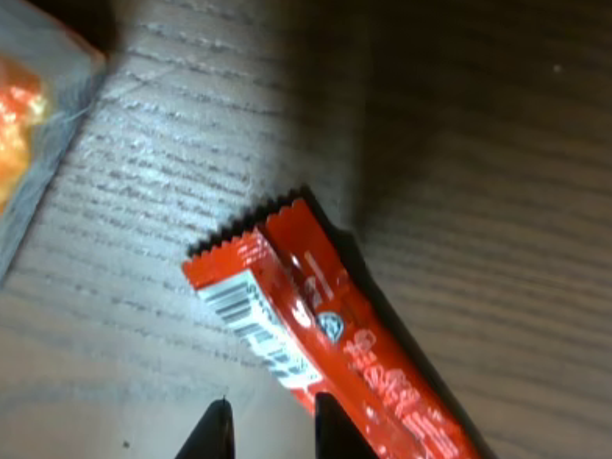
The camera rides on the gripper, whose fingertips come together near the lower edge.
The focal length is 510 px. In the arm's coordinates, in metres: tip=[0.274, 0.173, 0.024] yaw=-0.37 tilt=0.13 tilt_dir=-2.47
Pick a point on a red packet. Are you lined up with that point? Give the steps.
Red packet: pixel (270, 278)
Spot straight below the gripper: (269, 335)
Gap right in the image ≈ -0.001 m
Gap up in the image ≈ 0.016 m
Image right, in the arm's axes = (cos(yaw), sin(yaw)) = (cos(-0.37), sin(-0.37)) = (0.932, -0.362)
Image up, in the arm's axes = (-sin(yaw), cos(yaw)) = (0.362, 0.932)
Move = gap right × image right + gap up × image up = -0.001 × (0.932, -0.362) + 0.016 × (0.362, 0.932) = (0.005, 0.015) m
Goal = tip + move = (0.274, 0.173) + (0.005, 0.015) = (0.279, 0.188) m
Length of the move = √(0.005² + 0.015²) = 0.016 m
Lined up (within 0.02 m)? 0.016 < 0.02, so yes
